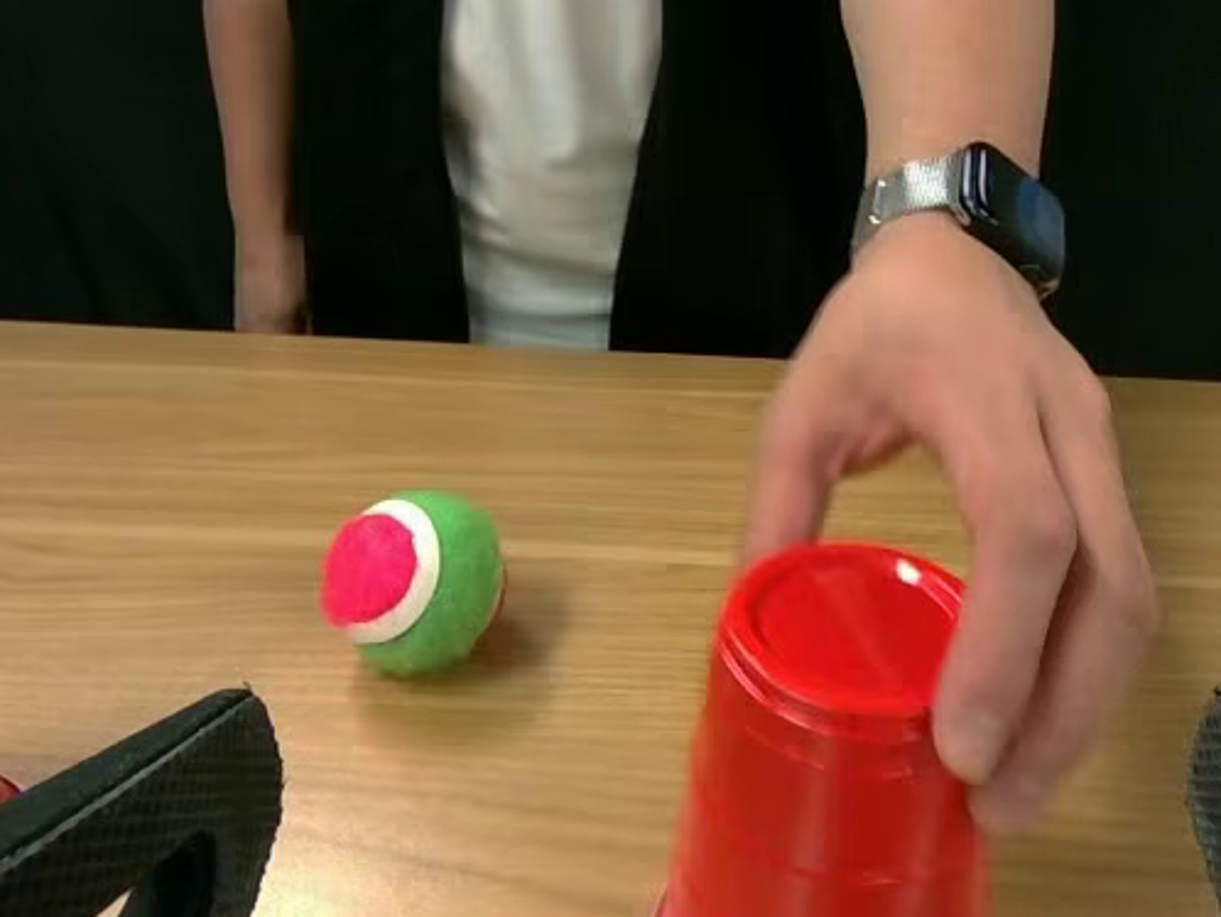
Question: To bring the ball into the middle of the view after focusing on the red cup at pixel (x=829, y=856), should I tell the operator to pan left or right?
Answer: left

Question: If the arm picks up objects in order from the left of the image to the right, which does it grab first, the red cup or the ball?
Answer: the ball

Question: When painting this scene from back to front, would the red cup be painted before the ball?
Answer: no

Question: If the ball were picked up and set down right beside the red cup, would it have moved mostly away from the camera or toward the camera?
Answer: toward the camera

